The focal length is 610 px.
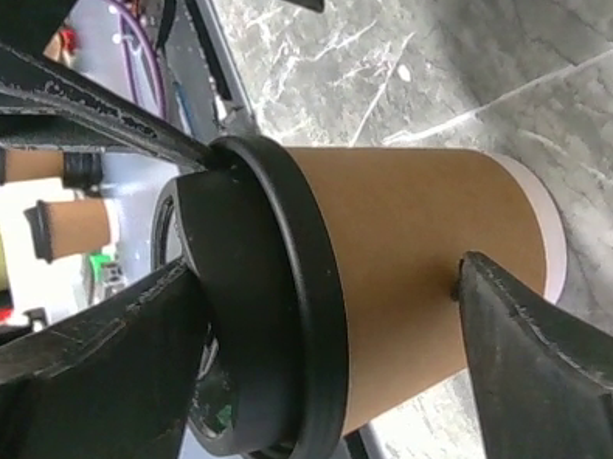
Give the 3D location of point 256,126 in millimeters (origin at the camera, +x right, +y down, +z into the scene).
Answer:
(-30, -64, 376)

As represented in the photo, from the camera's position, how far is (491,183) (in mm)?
171

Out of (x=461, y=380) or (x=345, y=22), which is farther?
(x=345, y=22)

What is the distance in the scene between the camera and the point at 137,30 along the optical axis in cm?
50.2

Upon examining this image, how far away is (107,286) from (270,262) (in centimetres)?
80.8

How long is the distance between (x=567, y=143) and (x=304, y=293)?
0.315ft

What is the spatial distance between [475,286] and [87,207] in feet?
2.58

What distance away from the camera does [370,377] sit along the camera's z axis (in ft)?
0.45

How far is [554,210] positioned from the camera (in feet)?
0.59

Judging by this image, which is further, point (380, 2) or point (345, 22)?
point (345, 22)

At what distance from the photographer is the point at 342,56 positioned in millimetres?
273

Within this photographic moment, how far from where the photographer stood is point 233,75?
395 millimetres

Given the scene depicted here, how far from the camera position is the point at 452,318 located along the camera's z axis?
15.2 cm

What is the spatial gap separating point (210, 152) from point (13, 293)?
247.3 centimetres

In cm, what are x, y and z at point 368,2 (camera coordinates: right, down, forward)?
(2.6, -9.5, 24.8)

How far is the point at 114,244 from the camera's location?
2.870ft

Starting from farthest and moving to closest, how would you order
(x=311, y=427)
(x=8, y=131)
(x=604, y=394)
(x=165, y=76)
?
(x=165, y=76) → (x=8, y=131) → (x=311, y=427) → (x=604, y=394)

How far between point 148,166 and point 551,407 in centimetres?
59.2

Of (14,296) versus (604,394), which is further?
(14,296)

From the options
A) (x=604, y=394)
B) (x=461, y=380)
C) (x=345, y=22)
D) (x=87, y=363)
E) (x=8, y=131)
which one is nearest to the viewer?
(x=604, y=394)

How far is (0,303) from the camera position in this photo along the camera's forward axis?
97.05 inches

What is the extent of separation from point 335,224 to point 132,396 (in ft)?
0.18

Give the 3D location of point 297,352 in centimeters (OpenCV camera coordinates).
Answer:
(-0.2, 2.6, 13.2)
